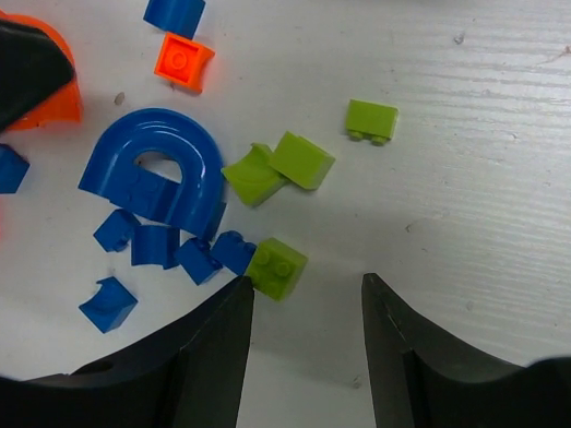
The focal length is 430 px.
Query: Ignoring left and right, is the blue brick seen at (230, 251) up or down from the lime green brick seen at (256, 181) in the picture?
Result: Down
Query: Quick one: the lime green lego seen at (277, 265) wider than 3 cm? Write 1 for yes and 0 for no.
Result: 0
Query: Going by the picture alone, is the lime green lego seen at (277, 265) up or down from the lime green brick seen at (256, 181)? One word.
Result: Down
